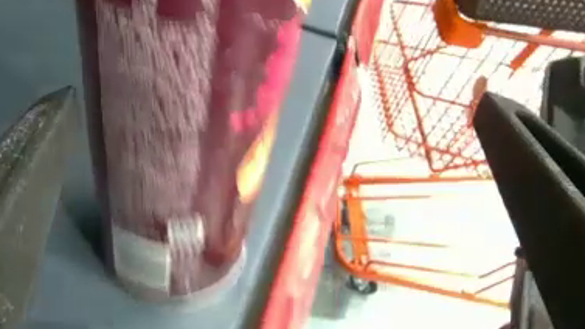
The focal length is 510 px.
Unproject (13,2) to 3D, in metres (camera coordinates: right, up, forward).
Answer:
(-0.186, 0.108, 0.319)

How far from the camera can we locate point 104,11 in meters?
0.120

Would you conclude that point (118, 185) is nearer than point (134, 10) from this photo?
No

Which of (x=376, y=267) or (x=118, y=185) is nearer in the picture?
(x=118, y=185)

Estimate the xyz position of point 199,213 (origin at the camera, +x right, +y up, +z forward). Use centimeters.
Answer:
(-3.2, -1.7, 17.5)

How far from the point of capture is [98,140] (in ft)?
0.517

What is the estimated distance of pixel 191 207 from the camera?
17.1 cm

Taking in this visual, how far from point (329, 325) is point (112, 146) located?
3.667 feet

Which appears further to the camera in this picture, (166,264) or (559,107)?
(559,107)

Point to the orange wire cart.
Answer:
[422,83]

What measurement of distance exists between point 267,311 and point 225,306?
1.9 cm

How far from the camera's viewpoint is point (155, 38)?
121 mm

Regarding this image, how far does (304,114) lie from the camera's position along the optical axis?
0.317m

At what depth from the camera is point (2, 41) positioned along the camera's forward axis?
29.3 cm

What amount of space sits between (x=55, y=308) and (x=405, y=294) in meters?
1.176

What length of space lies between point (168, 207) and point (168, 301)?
0.061 meters

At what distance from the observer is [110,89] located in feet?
0.451

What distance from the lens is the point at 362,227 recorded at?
4.279ft
